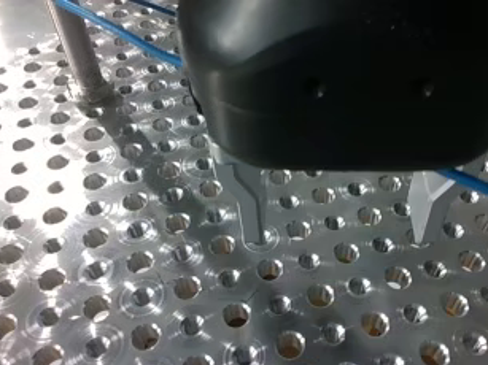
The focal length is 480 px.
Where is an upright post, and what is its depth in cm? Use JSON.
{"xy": [78, 53], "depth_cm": 20.4}
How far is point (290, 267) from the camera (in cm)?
16.9
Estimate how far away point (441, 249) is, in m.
0.18
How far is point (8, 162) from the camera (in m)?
0.20
